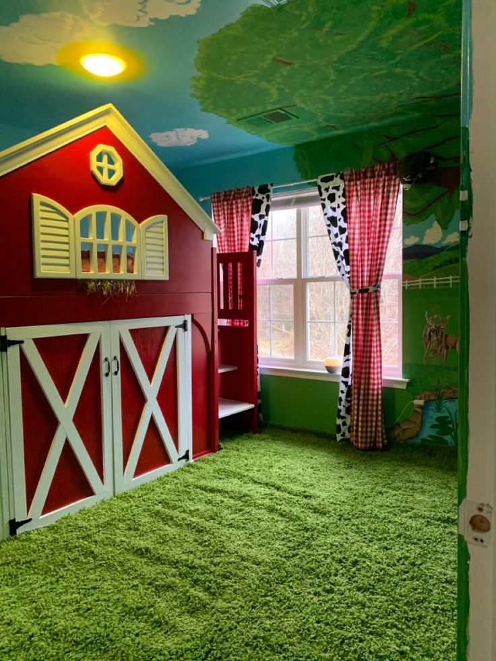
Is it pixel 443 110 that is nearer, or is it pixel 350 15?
pixel 350 15

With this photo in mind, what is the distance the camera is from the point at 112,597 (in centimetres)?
203

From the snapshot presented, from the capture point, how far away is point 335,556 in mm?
2301

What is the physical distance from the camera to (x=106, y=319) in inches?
115

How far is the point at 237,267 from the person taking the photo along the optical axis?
4.30 metres

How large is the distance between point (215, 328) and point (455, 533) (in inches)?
82.5

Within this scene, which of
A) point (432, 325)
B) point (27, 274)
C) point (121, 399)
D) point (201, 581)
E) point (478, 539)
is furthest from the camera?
point (432, 325)

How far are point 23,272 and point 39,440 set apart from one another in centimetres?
89

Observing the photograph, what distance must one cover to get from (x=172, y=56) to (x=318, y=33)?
788 millimetres

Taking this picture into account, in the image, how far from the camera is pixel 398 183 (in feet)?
12.1

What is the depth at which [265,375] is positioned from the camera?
460 cm

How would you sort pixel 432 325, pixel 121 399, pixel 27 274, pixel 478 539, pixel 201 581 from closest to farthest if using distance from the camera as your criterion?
pixel 478 539, pixel 201 581, pixel 27 274, pixel 121 399, pixel 432 325

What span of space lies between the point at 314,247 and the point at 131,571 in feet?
9.96

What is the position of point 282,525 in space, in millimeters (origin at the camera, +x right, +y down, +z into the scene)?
(182, 1040, 2623)

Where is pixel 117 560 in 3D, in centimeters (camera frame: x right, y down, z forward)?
(-61, 108, 232)

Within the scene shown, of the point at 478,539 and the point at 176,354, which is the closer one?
the point at 478,539

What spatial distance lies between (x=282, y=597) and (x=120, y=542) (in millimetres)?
912

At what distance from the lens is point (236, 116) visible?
3.54m

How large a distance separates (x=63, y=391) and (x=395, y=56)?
2570 millimetres

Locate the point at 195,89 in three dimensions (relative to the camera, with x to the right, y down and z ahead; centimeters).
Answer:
(-33, -151, 309)

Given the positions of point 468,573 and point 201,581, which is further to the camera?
point 201,581

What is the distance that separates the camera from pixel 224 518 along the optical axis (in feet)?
8.91

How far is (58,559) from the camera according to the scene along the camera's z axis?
232 cm
